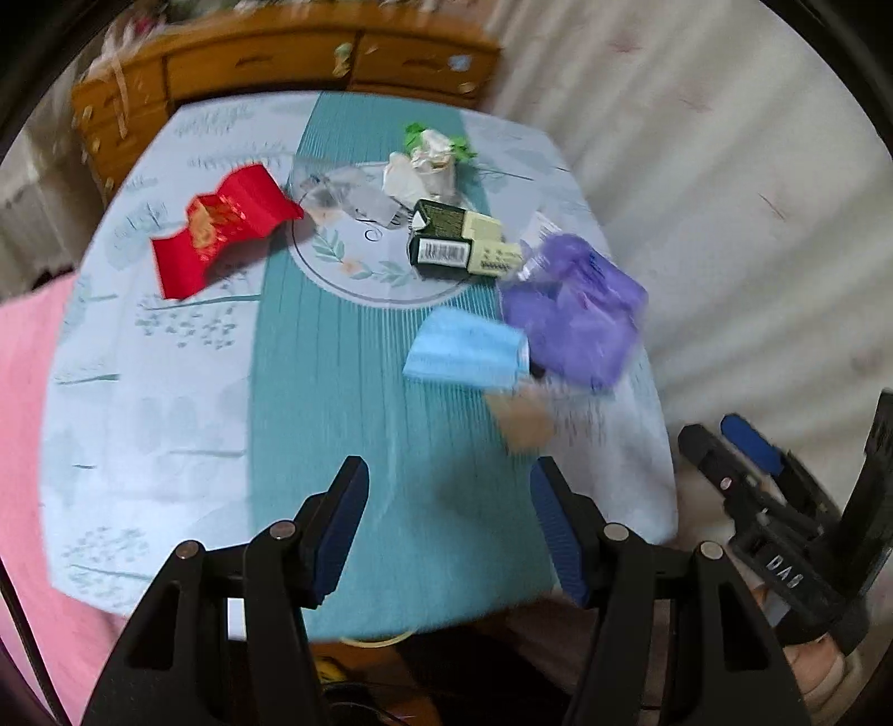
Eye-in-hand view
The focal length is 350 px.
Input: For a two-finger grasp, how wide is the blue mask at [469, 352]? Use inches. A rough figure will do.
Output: 2in
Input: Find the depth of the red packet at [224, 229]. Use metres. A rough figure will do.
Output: 0.22m
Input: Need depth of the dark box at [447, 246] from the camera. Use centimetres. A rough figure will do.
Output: 26cm
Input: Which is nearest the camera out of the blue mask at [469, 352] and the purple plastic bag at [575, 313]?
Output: the blue mask
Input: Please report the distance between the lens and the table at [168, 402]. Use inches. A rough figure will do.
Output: 8in
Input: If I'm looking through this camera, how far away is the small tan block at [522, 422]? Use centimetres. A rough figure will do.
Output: 26cm
